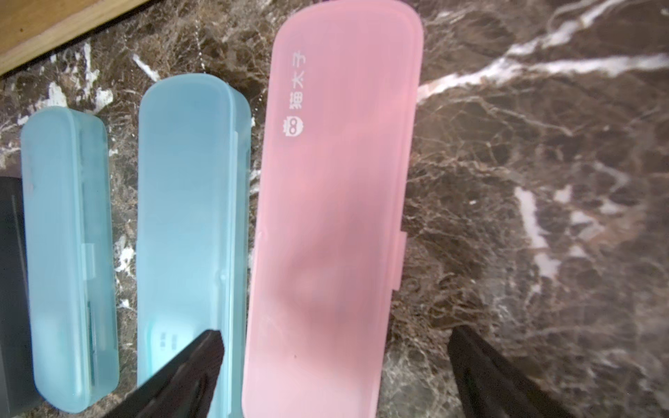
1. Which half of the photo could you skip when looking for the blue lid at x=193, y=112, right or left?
right
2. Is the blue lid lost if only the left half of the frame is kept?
no
